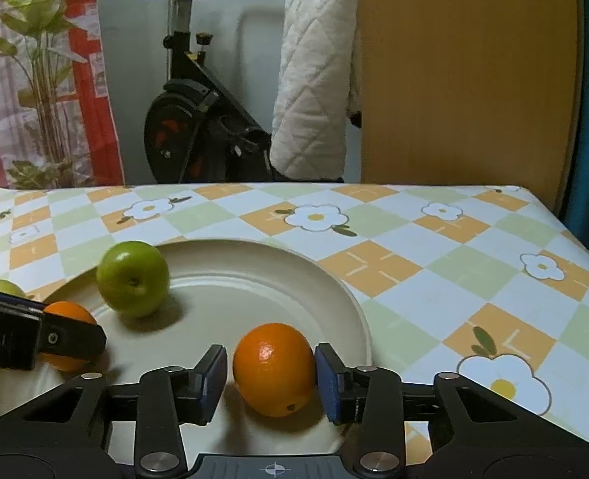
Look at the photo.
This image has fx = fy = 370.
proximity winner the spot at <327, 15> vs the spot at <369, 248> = spot at <369, 248>
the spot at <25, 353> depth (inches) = 3.9
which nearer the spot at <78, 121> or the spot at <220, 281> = spot at <220, 281>
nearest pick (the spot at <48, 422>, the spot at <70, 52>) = spot at <48, 422>
